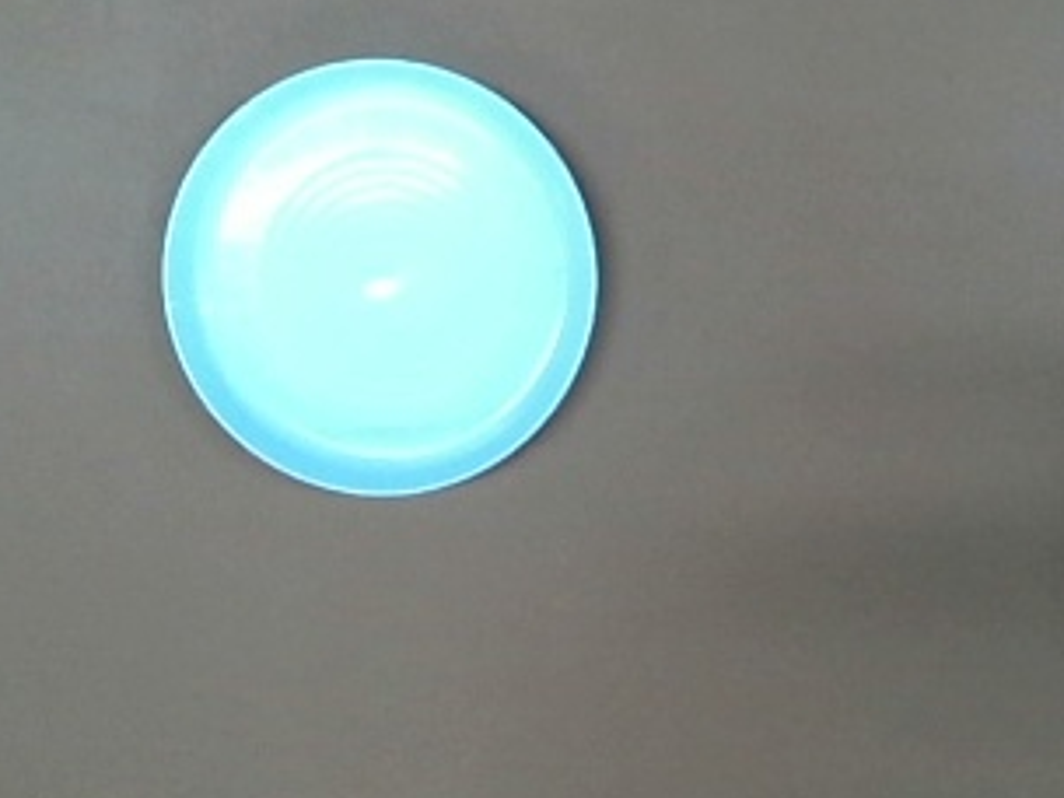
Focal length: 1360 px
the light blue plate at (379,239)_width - 18.6 centimetres.
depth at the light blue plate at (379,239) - 58.7 centimetres.
